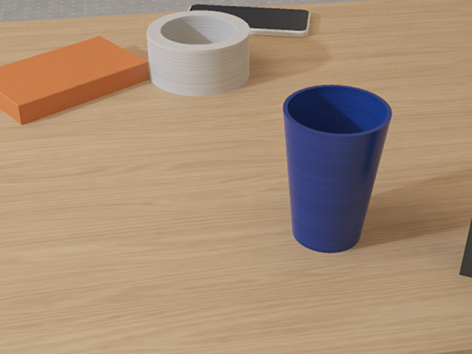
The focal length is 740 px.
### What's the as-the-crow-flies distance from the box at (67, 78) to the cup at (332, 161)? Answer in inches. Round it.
My estimate is 13 inches.

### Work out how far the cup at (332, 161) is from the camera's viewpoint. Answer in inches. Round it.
Approximately 19 inches.

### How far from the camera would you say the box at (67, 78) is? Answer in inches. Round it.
Depth: 28 inches.

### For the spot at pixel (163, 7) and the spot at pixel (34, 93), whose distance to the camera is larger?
I'd go with the spot at pixel (163, 7).

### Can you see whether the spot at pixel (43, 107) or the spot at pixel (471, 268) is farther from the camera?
It would be the spot at pixel (43, 107).

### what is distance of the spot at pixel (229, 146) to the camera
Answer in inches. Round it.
About 25 inches from the camera.

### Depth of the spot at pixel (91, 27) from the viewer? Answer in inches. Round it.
Depth: 34 inches.

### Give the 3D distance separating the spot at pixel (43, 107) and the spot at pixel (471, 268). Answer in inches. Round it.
I'd say 16 inches.

